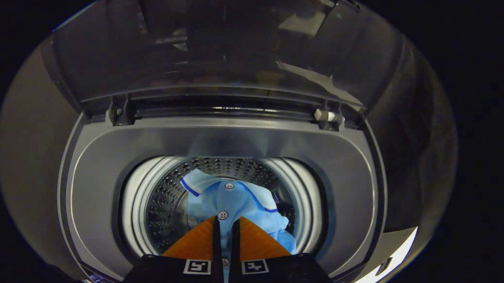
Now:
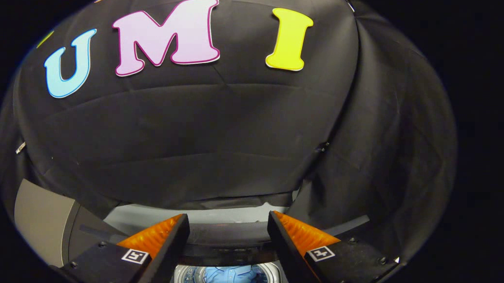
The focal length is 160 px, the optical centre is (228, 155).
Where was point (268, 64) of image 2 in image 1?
out of view
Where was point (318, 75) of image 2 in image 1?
out of view
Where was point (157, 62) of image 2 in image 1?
out of view
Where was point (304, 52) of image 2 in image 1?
out of view
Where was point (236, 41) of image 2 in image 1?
out of view
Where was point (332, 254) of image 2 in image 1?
on the gripper
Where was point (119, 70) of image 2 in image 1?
out of view
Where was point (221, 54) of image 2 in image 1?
out of view
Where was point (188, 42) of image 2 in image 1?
out of view
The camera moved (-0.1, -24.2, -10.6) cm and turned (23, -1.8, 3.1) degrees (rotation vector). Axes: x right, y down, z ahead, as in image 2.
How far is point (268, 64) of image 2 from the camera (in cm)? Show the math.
Same point in image 1: out of view, so can't triangulate
Estimated depth ~ 43.3 cm
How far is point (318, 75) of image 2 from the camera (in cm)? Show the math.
Same point in image 1: out of view, so can't triangulate
Estimated depth ~ 45.8 cm
